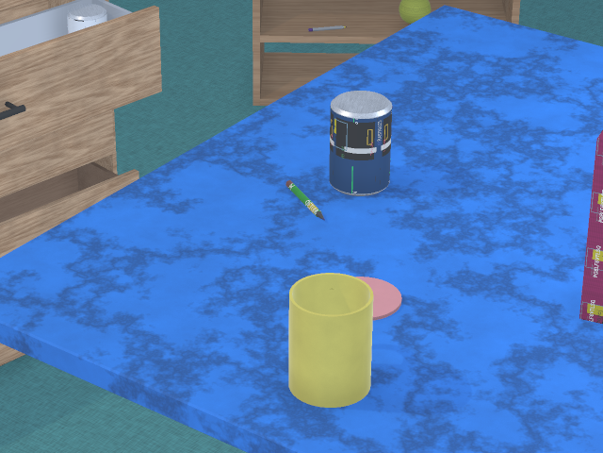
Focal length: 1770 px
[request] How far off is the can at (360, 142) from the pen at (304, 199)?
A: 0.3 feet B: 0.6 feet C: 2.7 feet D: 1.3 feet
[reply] A
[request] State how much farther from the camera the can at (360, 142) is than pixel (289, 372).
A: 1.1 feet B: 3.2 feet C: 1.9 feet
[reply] A
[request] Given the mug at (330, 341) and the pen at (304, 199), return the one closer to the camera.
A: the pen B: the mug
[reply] B
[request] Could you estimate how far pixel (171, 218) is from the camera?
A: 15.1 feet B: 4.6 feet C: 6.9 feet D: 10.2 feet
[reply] C
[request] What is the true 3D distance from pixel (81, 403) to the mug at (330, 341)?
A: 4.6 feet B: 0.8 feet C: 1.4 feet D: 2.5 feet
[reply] A
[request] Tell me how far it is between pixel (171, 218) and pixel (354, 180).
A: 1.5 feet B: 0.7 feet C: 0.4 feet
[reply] B
